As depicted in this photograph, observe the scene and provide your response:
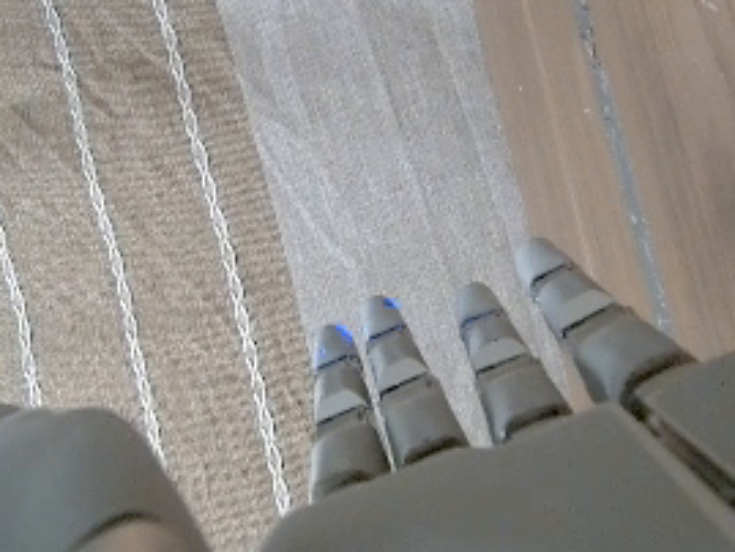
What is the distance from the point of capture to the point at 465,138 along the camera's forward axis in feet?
1.840

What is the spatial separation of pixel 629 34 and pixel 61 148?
0.528 metres

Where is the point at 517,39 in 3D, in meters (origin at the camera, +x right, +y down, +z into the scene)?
(0.104, -0.150, 0.429)

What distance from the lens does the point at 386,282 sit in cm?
55.5

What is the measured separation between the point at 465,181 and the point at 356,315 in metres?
0.150

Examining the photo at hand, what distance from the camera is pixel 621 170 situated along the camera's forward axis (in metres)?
0.291

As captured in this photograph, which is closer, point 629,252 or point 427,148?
point 629,252

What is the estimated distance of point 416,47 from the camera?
1.875 feet

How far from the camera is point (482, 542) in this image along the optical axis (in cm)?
6.4

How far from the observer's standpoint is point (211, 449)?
1.816 ft

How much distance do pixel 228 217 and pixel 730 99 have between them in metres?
0.452

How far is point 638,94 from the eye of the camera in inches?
9.86

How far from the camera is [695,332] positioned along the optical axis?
249mm

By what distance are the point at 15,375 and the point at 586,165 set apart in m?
0.538

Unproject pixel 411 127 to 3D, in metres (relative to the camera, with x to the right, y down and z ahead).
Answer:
(0.040, -0.125, 0.565)

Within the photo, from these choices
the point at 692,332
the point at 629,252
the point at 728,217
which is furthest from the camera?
the point at 629,252

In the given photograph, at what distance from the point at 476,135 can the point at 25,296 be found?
0.452 metres

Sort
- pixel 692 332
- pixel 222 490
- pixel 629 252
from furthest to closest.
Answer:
pixel 222 490 > pixel 629 252 > pixel 692 332

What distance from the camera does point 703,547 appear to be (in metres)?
0.058

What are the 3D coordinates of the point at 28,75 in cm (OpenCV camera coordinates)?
(-33.8, -18.3, 60.5)

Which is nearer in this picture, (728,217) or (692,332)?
(728,217)

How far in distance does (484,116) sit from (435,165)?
61 mm
